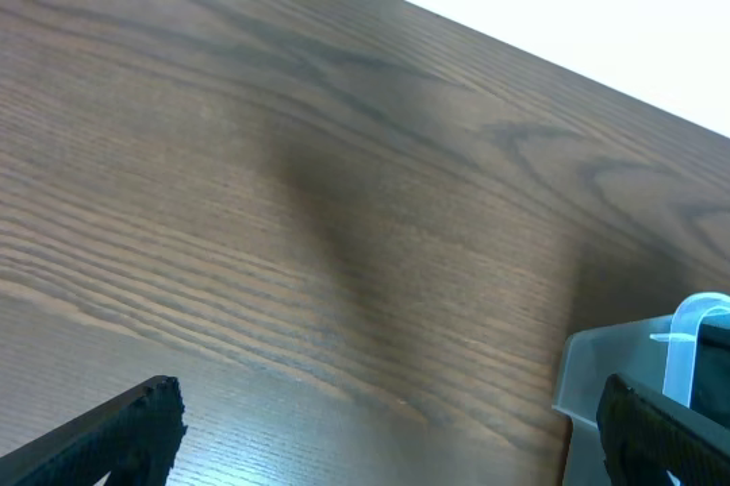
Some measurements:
gripper has to go right for the container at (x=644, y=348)?
[a] Yes [b] No
a
How far ahead along the tool axis is the container from the TCP?
[a] 7 cm [b] 14 cm
b
